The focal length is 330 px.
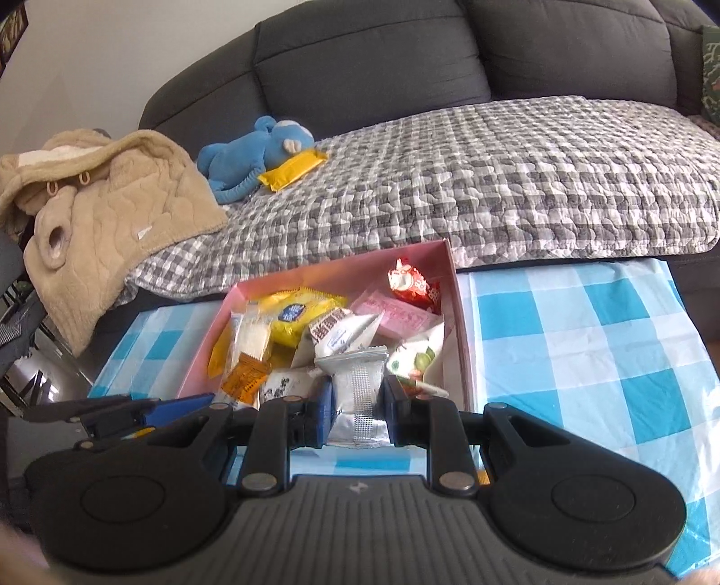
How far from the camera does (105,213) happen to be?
24.17 inches

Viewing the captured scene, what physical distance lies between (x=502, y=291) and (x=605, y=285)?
0.362ft

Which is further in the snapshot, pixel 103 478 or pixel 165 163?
pixel 165 163

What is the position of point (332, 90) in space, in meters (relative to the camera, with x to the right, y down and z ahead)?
(-0.060, -0.527, 0.697)

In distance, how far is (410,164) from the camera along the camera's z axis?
41.7 cm

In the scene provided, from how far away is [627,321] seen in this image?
0.223 meters

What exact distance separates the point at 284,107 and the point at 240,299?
0.626 meters

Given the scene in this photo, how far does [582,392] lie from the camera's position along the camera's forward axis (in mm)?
201

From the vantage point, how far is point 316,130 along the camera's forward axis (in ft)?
2.489

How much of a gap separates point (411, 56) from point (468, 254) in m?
0.610

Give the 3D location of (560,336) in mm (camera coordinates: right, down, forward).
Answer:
(171, 26, 242)

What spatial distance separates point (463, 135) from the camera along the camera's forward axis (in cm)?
46.7

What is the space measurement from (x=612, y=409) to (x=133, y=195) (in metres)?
0.931

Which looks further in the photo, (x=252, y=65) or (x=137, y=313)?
(x=252, y=65)

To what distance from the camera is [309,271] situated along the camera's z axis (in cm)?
35.8

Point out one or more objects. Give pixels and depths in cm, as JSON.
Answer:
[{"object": "silver packet", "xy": [360, 400], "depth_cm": 13.2}, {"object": "blue plush", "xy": [252, 155], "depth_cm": 64.3}]

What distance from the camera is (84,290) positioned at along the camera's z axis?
0.545 metres

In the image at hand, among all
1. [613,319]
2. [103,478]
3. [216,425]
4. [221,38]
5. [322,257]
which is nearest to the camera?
[103,478]
